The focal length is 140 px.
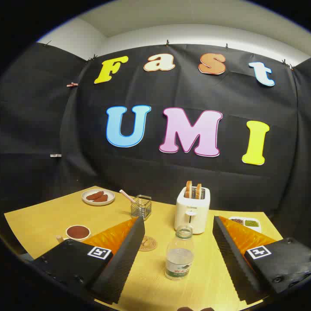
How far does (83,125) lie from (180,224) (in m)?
1.085

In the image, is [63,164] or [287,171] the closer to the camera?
[287,171]

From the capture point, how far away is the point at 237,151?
2.359 ft

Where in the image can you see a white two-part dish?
(245,223)

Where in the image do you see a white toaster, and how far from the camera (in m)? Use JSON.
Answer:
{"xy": [192, 209], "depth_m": 0.438}

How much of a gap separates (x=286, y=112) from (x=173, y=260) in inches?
43.36

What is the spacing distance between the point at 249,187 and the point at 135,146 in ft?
2.556

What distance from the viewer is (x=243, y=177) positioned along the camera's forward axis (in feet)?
2.315

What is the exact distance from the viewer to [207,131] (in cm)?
77.2

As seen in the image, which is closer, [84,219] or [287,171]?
[84,219]

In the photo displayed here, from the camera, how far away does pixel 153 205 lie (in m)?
0.716

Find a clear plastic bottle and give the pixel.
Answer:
(179,254)

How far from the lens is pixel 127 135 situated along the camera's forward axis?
0.926 m

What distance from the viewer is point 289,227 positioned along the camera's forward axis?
1.599ft

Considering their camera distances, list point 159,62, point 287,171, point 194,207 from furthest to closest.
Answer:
point 159,62, point 287,171, point 194,207

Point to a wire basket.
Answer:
(141, 206)

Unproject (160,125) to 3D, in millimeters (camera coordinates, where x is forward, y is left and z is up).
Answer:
(859, -29, 216)

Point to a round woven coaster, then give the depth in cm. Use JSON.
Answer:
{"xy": [147, 243], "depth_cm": 37.9}

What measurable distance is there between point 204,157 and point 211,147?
0.074 meters

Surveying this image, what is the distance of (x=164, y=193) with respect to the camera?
2.794 ft

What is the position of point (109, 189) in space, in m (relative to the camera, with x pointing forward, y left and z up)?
(0.981, 0.344, -0.282)

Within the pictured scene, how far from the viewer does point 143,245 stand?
36.9 cm

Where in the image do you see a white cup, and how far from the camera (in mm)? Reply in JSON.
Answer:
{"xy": [77, 233], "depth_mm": 312}
